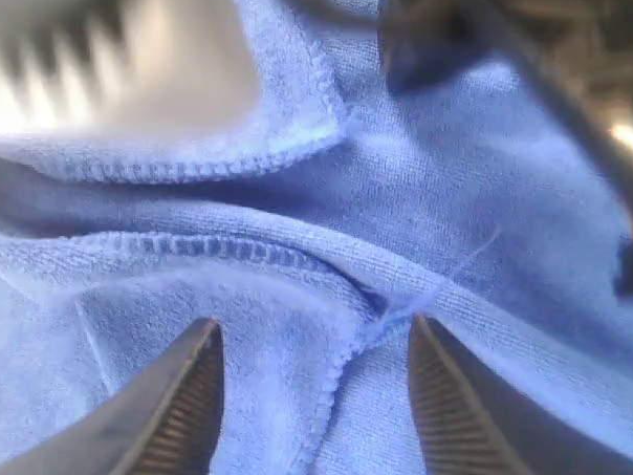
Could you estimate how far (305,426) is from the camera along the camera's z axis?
0.173 meters

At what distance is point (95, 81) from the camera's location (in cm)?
17.7

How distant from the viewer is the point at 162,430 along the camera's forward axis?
7.8 cm

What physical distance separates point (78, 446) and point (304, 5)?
0.486ft

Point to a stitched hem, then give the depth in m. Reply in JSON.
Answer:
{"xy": [334, 376], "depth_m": 0.173}

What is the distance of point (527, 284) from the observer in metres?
0.169

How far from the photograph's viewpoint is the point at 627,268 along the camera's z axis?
0.166 metres

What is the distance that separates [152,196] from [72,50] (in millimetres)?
62

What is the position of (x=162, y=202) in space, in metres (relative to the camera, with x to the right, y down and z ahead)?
(-0.050, -0.011, 0.167)

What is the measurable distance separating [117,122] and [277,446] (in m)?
0.120

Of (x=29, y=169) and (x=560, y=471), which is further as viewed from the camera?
(x=29, y=169)

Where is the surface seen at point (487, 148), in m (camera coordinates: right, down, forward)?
(0.057, -0.030, 0.171)

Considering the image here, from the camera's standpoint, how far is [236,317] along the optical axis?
0.178 metres

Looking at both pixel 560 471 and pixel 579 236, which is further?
pixel 579 236

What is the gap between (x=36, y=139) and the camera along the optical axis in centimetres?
15.7

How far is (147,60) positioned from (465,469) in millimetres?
157

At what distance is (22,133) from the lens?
0.160 metres
